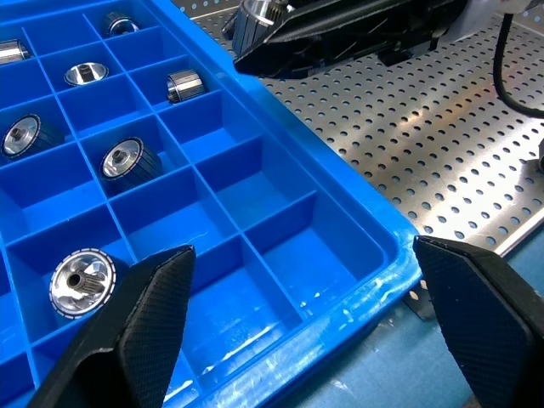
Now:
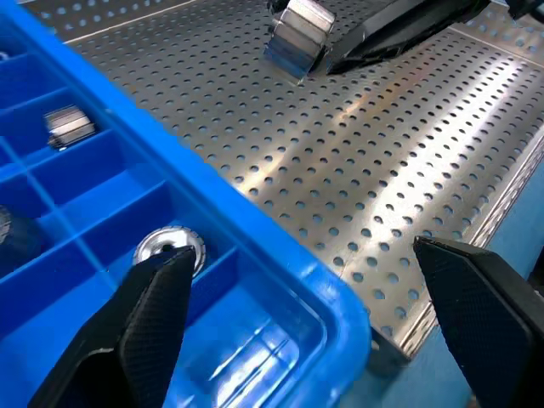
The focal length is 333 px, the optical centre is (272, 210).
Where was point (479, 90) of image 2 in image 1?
out of view
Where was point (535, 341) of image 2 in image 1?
on the gripper
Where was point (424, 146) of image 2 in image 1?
[494, 140]
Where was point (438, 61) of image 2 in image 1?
[521, 63]
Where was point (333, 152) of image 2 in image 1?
[404, 134]
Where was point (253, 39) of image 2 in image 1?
hidden
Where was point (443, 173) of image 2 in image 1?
[509, 167]
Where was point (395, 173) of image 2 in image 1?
[461, 161]
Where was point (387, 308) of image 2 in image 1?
hidden
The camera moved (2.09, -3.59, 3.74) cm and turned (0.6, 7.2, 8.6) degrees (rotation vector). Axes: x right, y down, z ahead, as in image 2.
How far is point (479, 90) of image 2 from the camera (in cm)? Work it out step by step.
Match in image 1: out of view, so can't triangulate
Depth ≈ 39.5 cm
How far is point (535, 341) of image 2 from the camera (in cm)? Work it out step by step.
Match in image 1: it moves with the camera, so can't triangulate
Depth ≈ 6.0 cm
